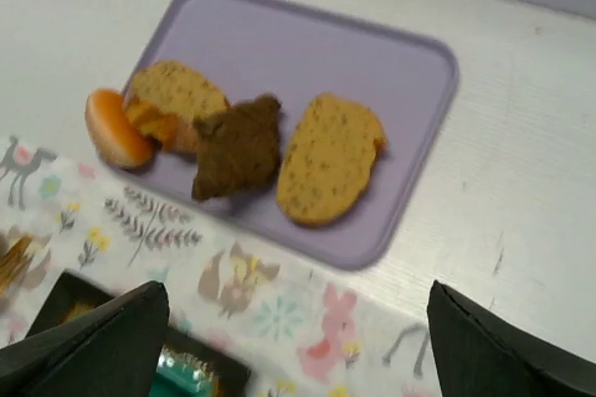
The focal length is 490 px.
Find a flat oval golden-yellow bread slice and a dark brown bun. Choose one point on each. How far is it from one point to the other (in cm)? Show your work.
Flat oval golden-yellow bread slice: at (330, 159), depth ≈ 40.4 cm
Dark brown bun: at (237, 147), depth ≈ 39.2 cm
Offset across the image ≈ 7.6 cm
Depth offset = 40.4 − 39.2 = 1.2 cm
Total distance = √(offset across the image² + depth offset²) = √(7.6² + 1.2²) = 7.7 cm
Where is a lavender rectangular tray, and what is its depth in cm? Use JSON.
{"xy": [417, 73], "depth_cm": 42.9}
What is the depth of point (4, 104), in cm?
53.3
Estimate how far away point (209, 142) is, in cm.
38.7
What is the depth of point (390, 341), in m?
0.382
